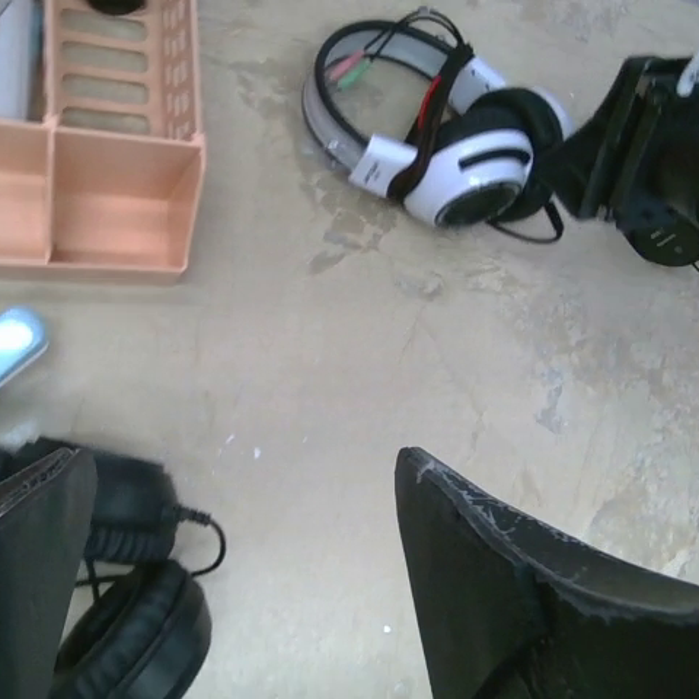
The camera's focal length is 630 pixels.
Q1. To drag the slim all-black headphones located at (136, 647) toward the middle of the image, which side of it do you hold, left or right?
A1. Right.

Q2. If a horizontal line swept up the image from its bottom edge, which would it touch first, the slim all-black headphones located at (136, 647) or the white-and-black headset located at (453, 171)?
A2. The slim all-black headphones.

Q3. A point one quarter of the way from the slim all-black headphones located at (136, 647) toward the white-and-black headset located at (453, 171) lies on which side of the slim all-black headphones located at (136, 647), right or left?
A3. Right.

